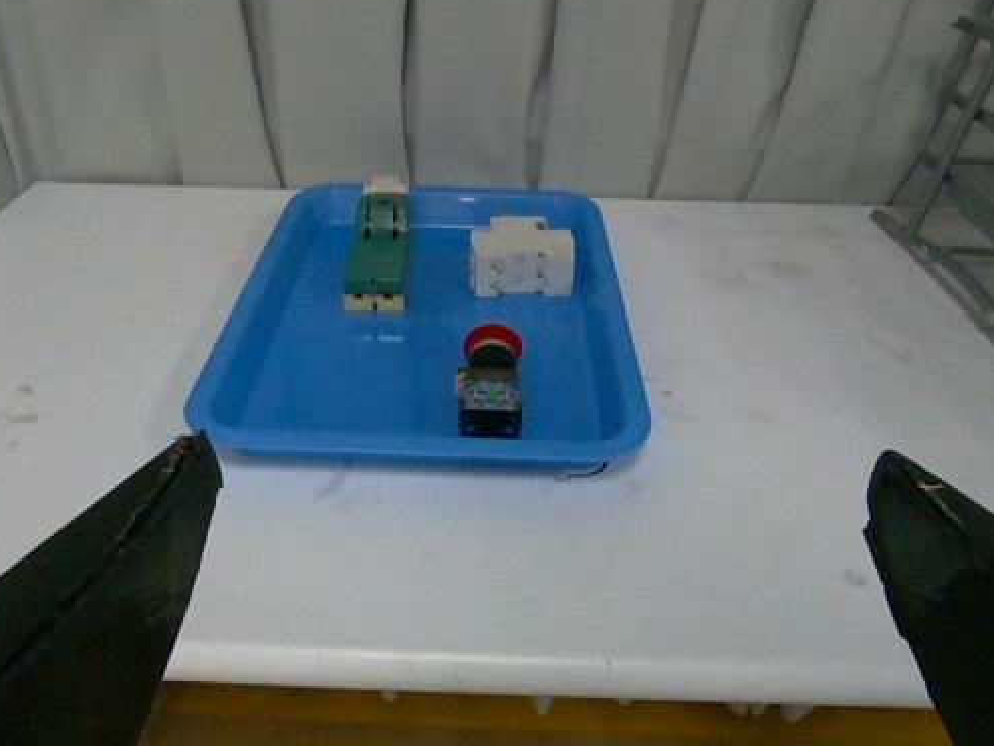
1. From the tips of the fingers, how far forward along the approach axis is the button? Reply in plain English.
30.8 centimeters.
2. camera to the tray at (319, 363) distance pls
Reply in plain English.
It's about 53.8 centimeters away.
3. Is the gripper more to the left than the tray is?
No
